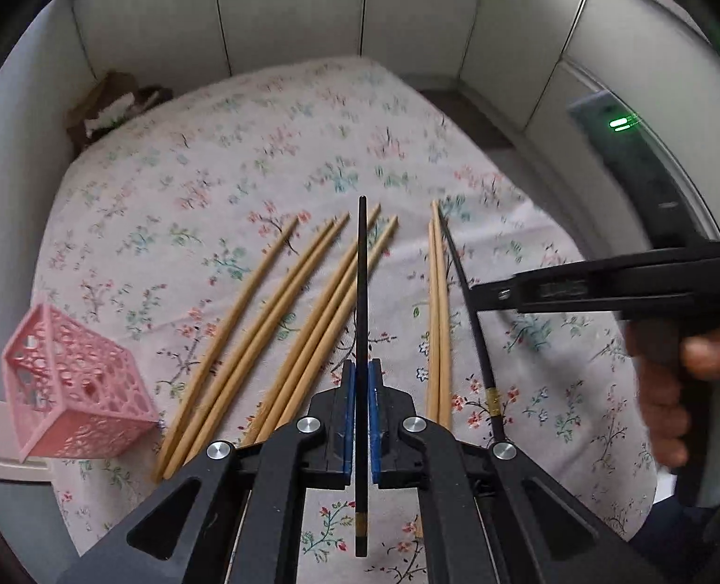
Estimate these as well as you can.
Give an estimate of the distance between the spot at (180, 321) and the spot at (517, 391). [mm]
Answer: 258 mm
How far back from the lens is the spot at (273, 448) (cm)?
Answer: 6.0 cm
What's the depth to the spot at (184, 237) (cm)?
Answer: 22.1 cm
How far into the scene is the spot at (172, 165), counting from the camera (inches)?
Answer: 10.1 in
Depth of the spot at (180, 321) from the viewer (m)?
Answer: 0.190 m
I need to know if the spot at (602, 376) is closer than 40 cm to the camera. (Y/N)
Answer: Y
